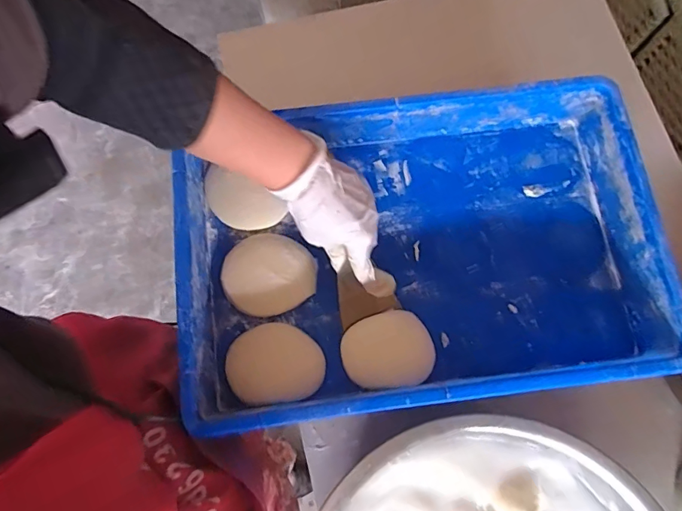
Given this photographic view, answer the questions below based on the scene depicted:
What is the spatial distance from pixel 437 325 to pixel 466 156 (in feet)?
0.655

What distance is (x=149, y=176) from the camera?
56.64 inches

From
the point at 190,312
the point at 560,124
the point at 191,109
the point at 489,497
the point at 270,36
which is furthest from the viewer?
the point at 270,36

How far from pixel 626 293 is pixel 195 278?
0.449 metres

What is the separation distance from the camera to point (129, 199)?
1430mm

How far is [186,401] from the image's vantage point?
384 millimetres

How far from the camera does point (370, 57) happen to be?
0.744m

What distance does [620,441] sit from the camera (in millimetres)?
593

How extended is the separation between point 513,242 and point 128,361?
42.4 centimetres

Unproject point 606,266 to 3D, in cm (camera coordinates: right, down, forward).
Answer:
(28.6, 1.2, 47.9)

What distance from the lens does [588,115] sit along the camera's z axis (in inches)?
20.04

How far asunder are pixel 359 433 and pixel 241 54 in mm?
595

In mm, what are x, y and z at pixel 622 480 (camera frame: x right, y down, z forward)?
(272, 218, 426)

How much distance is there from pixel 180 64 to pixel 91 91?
0.184 feet

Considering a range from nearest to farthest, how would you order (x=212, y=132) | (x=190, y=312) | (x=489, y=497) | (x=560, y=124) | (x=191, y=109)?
(x=191, y=109)
(x=212, y=132)
(x=190, y=312)
(x=489, y=497)
(x=560, y=124)

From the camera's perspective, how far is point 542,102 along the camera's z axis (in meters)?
0.491

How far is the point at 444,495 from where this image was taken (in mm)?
467

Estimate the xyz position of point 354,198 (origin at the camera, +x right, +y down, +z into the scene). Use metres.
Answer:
(0.012, -0.053, 0.409)

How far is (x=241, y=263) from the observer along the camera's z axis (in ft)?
1.516

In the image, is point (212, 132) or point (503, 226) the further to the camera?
point (503, 226)

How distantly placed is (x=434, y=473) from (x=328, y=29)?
0.652 meters

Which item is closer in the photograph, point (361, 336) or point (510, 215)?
point (361, 336)
